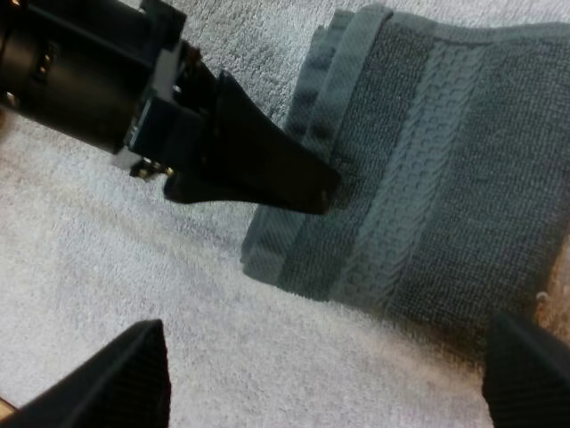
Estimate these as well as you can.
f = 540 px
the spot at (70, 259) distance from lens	0.37 m
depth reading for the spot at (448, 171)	0.27 m
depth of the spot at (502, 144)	0.26 m
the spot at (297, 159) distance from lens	0.25 m
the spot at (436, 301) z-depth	0.26 m
